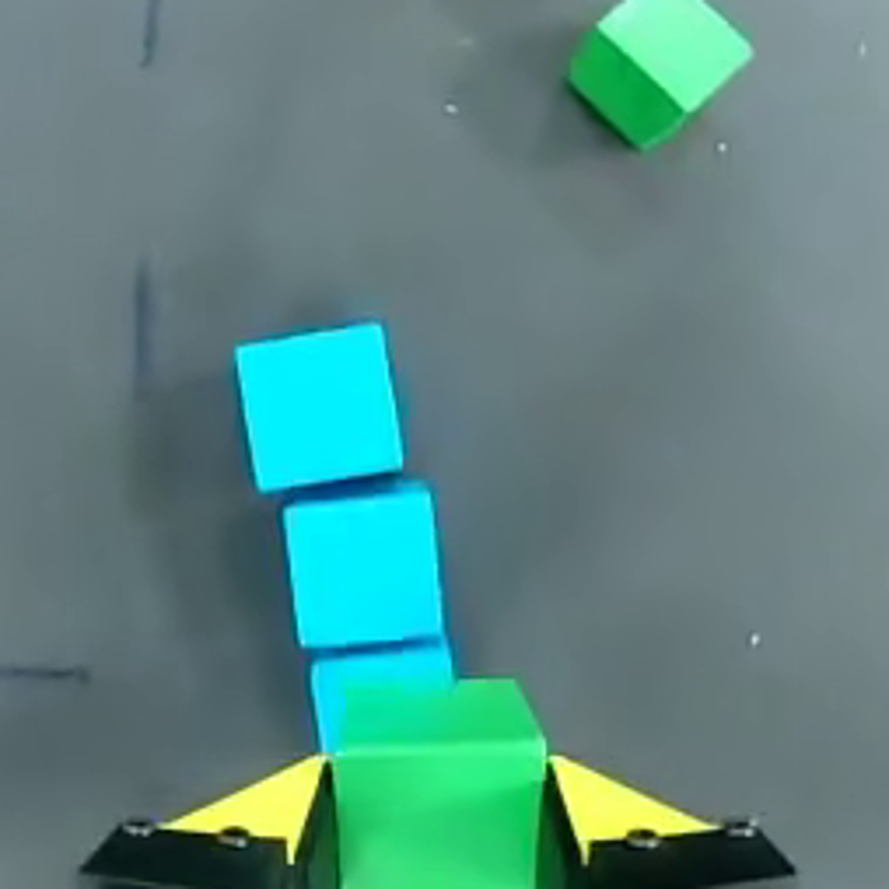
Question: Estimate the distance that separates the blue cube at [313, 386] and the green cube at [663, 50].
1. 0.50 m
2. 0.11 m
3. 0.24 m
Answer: 2.

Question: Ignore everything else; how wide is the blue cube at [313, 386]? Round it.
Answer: 0.03 m

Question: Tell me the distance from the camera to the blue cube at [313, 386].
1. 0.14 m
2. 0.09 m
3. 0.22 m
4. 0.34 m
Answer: 1.

